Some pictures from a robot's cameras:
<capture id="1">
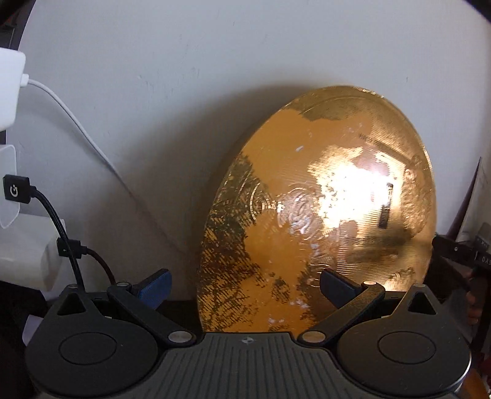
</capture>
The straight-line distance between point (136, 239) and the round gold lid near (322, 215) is 19.6 cm.
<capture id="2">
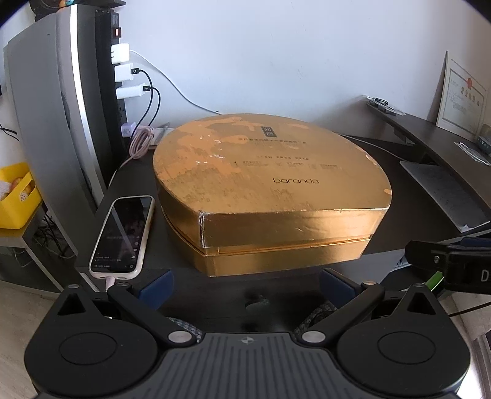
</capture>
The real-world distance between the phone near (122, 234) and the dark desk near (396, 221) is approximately 47.9 cm.
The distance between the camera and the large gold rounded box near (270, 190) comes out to 24.7 cm.
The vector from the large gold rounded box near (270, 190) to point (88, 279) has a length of 29.5 cm.
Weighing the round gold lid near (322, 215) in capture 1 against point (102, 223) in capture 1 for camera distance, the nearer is the round gold lid near (322, 215) in capture 1.
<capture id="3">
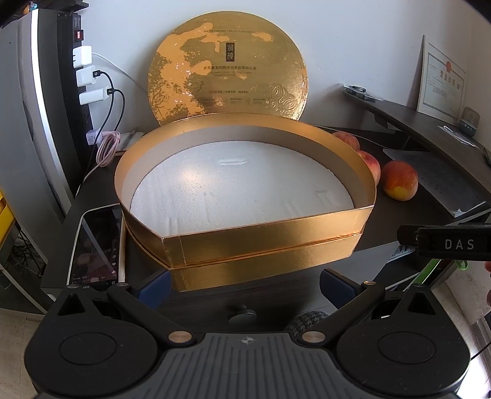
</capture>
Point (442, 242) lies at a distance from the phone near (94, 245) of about 35.8 cm.
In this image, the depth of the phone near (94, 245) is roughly 25.2 cm.
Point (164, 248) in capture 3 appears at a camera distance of 18.6 cm.
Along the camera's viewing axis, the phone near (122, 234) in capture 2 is 30.1 cm out.
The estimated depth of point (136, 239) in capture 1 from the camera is 23.4 cm.
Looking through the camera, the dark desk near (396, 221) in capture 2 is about 37.9 cm away.
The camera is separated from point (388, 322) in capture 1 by 6.0 cm.
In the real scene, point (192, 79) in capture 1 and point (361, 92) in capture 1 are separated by 16.3 cm, point to point.
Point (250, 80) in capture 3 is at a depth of 43.6 cm.
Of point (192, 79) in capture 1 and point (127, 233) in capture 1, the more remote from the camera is point (127, 233) in capture 1.
